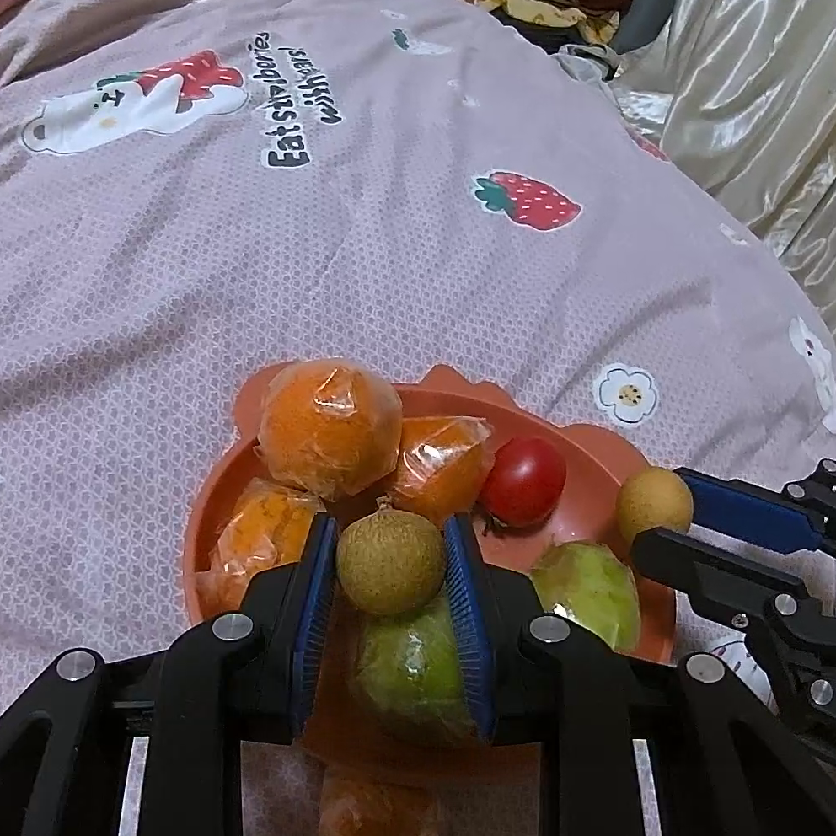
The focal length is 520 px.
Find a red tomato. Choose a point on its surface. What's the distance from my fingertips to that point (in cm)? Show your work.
Where the fingertips would meet: at (386, 543), depth ≈ 13.1 cm
Red tomato: at (522, 490), depth ≈ 16.9 cm
Ahead = object depth − fingertip depth = 16.9 − 13.1 = 3.8 cm
Right of the fingertips ≈ 4.5 cm
Down from the fingertips ≈ -0.7 cm
Straight-line distance = √(ahead² + right² + down²) = √(3.8² + 4.5² + (-0.7)²) = 5.9 cm
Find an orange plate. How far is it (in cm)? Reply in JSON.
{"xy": [344, 733], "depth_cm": 11.5}
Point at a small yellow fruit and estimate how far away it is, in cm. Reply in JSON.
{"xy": [652, 498], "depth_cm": 13.7}
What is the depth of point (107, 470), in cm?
14.6
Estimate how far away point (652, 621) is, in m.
0.146
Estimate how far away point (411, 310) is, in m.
0.214
